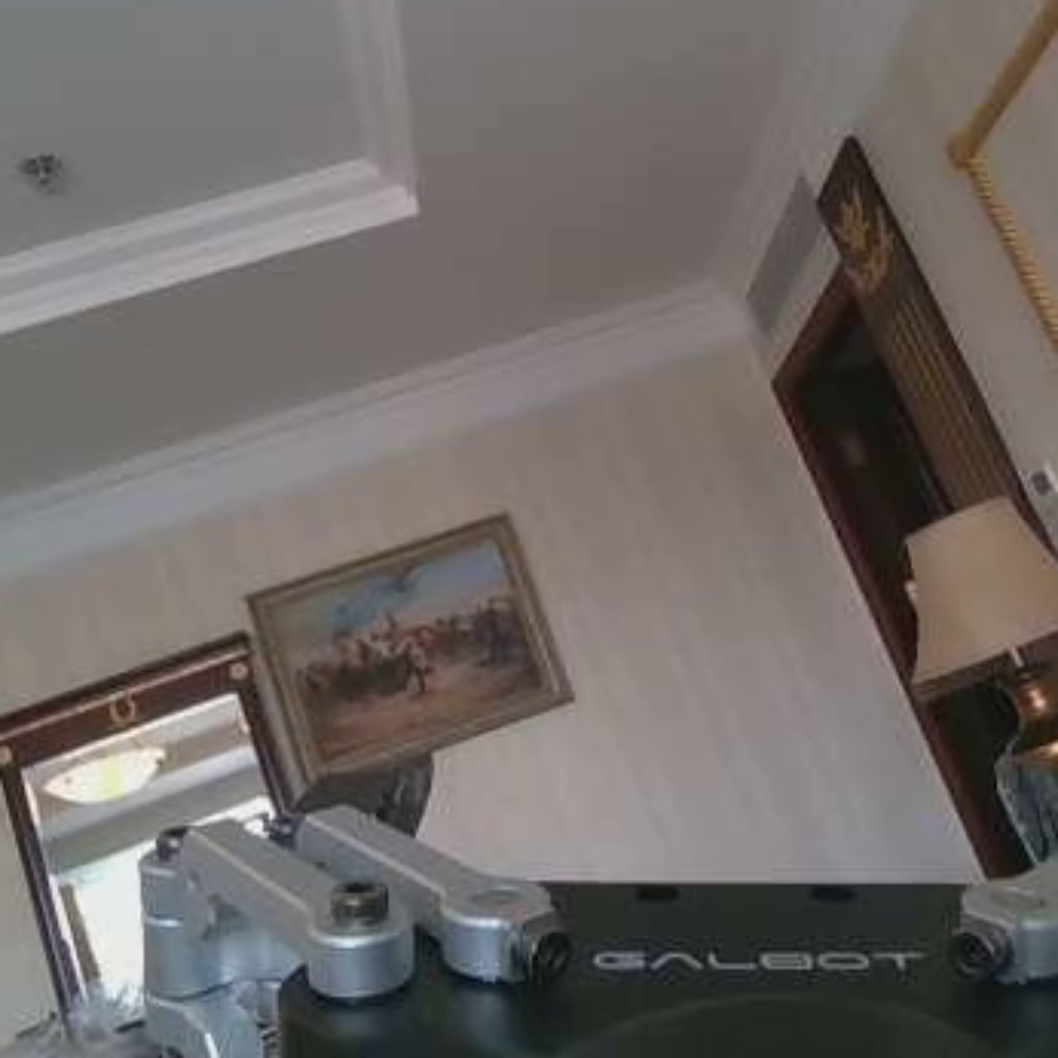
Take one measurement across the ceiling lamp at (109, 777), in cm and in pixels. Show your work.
Real size ≈ 28.8 cm
Opposite edges: (56, 795), (161, 760)
Size in pixels = √((161 - 56)² + (795 - 760)²) = 111 px
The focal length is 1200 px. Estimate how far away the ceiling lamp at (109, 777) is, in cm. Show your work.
Depth = focal length × real size / size in pixels = 1200 × 28.8 / 111 = 311.4 cm
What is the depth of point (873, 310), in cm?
299.7
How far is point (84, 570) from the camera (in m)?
3.506
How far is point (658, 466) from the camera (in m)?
3.817
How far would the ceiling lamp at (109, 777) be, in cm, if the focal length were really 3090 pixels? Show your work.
Depth = focal length × real size / size in pixels = 3090 × 28.8 / 111 = 801.7 cm
